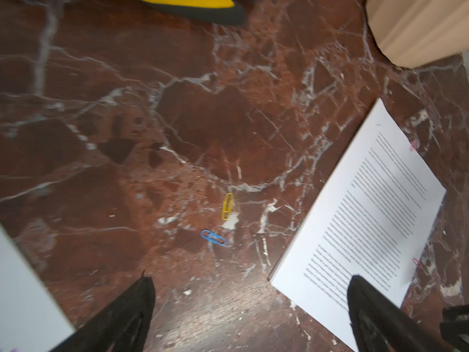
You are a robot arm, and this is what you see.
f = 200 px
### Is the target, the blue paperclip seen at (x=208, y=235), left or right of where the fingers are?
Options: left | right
left

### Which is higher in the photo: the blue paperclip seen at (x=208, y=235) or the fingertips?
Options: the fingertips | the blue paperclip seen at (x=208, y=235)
the blue paperclip seen at (x=208, y=235)

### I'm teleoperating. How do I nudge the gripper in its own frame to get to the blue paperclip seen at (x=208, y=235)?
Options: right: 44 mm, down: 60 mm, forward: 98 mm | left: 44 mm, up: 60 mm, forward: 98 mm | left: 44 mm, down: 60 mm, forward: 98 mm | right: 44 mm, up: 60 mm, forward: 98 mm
left: 44 mm, down: 60 mm, forward: 98 mm

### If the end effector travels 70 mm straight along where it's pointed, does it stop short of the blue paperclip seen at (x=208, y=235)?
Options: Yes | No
Yes

